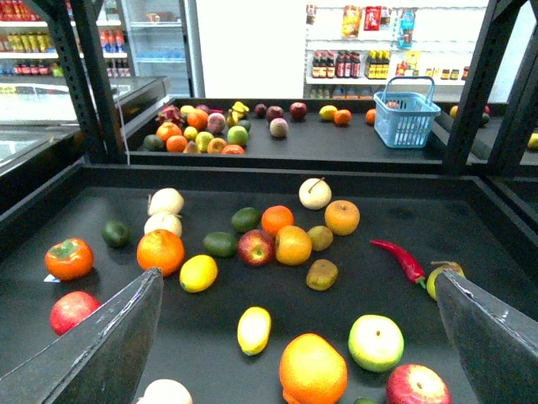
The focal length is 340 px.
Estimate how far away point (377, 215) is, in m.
0.91
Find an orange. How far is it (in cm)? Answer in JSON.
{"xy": [160, 249], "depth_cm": 67.8}
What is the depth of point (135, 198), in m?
1.01
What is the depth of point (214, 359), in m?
0.55
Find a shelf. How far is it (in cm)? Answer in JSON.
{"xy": [387, 206], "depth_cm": 95.7}
